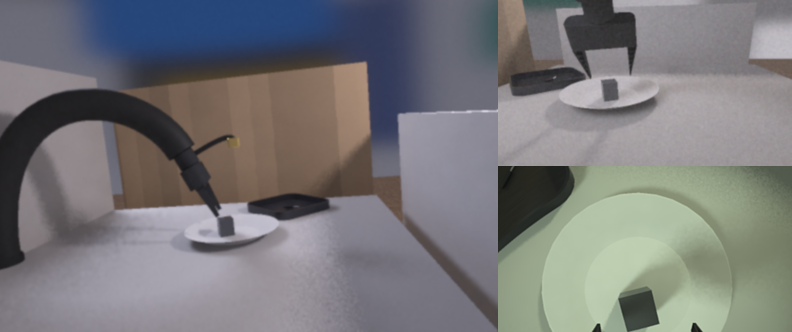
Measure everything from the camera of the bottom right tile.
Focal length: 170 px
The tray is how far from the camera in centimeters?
About 21.1 centimeters
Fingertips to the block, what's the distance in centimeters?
About 2.4 centimeters
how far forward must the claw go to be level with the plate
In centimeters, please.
About 8.3 centimeters
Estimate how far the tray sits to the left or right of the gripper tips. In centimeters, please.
Left: 19.6 centimeters
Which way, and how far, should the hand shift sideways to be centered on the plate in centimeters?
Left: 1.8 centimeters
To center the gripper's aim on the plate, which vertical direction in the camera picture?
Up
